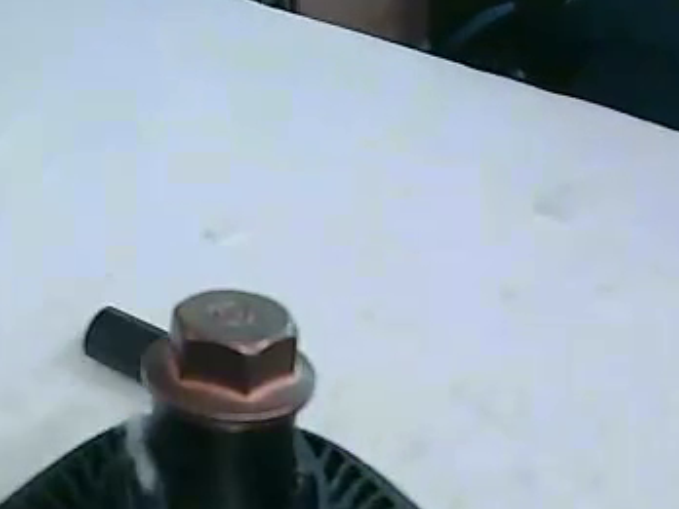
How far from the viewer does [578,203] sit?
0.38 metres

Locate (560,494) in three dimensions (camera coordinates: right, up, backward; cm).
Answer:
(6.4, -7.0, -25.9)

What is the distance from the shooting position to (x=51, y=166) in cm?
37.7

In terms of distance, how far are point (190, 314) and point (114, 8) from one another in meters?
0.45

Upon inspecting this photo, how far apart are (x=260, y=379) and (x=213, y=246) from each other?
0.23 m

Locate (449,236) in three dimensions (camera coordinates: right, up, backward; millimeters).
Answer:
(43, 7, -356)

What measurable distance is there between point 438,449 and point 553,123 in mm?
219

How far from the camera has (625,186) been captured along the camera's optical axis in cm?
39.7

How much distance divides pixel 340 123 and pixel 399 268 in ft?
0.37

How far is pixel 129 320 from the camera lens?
0.27 meters

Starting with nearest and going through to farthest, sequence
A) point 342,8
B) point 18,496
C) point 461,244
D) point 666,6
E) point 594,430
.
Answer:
point 18,496
point 594,430
point 461,244
point 666,6
point 342,8

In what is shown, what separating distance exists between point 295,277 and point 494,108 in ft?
0.56

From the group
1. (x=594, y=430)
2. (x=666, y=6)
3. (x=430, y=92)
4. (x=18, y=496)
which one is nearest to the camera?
(x=18, y=496)

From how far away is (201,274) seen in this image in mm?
326

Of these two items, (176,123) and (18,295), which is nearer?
(18,295)

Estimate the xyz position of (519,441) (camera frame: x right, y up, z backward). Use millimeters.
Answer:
(55, -57, -274)

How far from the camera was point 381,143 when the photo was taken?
1.353ft

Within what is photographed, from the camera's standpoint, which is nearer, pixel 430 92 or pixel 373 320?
pixel 373 320

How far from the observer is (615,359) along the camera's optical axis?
0.31 m

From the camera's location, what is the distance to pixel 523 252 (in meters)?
0.35

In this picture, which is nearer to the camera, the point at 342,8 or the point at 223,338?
the point at 223,338

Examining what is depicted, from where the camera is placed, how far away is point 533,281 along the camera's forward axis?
13.27 inches
